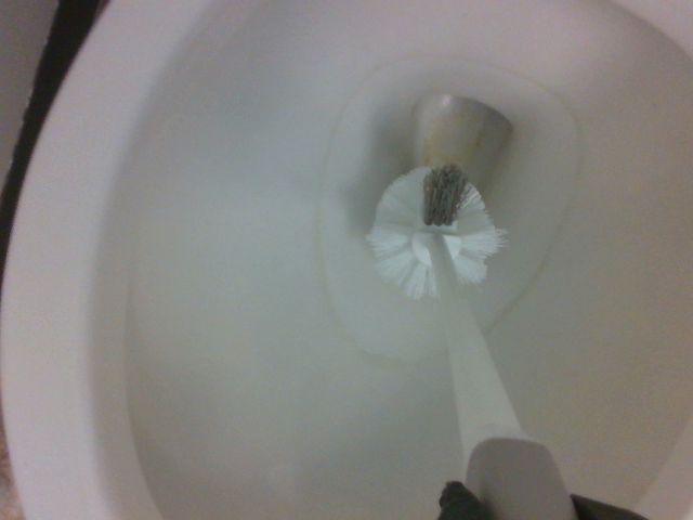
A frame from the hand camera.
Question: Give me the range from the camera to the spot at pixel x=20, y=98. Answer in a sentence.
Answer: Its depth is about 56.4 cm.

